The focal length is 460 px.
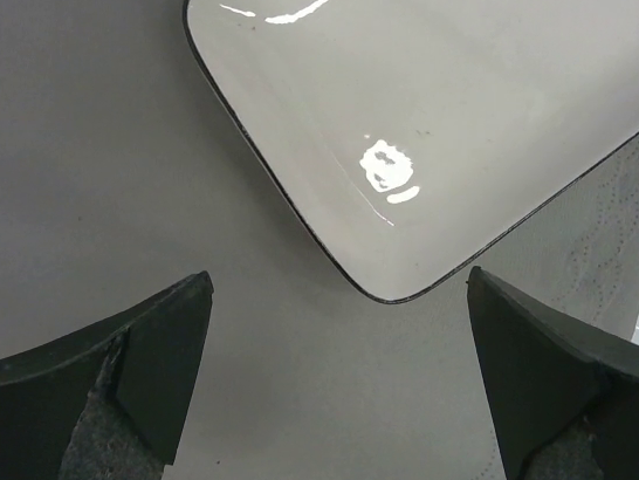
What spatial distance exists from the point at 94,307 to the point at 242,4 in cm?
14.5

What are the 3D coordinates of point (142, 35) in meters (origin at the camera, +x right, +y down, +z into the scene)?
(-0.075, -0.087, 0.194)

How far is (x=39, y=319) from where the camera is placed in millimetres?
200

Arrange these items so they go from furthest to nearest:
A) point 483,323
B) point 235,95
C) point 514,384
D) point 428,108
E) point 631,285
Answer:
point 631,285
point 428,108
point 235,95
point 483,323
point 514,384

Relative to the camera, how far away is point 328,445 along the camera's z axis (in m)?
0.227

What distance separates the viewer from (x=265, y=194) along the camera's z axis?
21.0 centimetres

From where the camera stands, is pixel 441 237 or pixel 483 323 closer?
pixel 483 323

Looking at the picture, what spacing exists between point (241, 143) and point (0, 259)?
11.0 cm

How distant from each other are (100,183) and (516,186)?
0.193 meters

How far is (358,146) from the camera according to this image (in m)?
0.205

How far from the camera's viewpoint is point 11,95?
0.190 metres

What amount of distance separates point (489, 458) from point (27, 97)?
277mm

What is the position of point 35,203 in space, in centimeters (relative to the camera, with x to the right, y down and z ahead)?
(-11.8, -1.5, 19.5)

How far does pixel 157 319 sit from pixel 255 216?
10.5 centimetres

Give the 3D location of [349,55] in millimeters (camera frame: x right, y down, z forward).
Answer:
(13, -83, 202)

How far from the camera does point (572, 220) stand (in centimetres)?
23.3

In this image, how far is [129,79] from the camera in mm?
195

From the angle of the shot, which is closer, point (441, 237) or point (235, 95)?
point (235, 95)

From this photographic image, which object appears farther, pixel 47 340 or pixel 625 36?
pixel 625 36

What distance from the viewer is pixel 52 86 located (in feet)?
0.627

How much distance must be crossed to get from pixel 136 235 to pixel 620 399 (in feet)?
0.612

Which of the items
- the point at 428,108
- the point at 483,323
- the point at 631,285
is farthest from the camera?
the point at 631,285

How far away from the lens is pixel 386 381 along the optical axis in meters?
0.229
